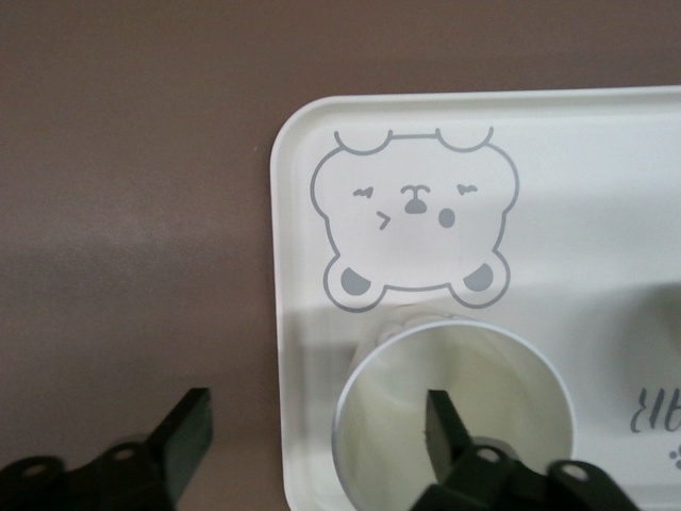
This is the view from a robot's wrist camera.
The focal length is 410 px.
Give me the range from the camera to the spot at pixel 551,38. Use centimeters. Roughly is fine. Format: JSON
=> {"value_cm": 20}
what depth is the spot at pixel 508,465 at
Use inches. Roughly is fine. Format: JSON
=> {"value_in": 4}
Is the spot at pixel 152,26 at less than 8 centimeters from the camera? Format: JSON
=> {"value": false}
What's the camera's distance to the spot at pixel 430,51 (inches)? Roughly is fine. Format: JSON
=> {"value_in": 8}
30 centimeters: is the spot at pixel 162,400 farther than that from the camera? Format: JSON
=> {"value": false}
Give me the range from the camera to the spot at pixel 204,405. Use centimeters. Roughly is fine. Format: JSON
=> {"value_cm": 15}
